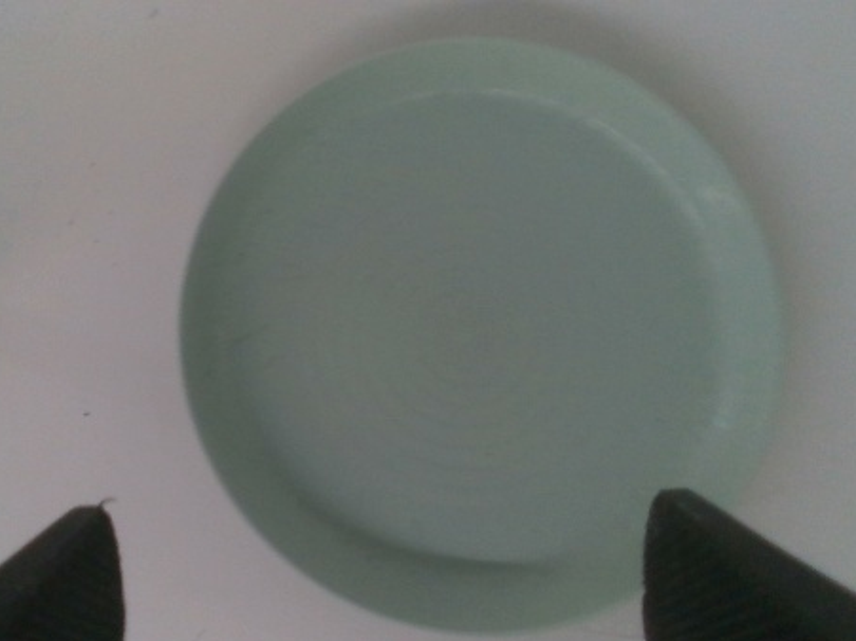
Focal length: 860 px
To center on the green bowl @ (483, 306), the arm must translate right.
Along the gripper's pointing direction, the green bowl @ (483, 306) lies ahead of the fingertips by 16.7 centimetres.
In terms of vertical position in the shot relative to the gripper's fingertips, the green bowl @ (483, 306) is further up.
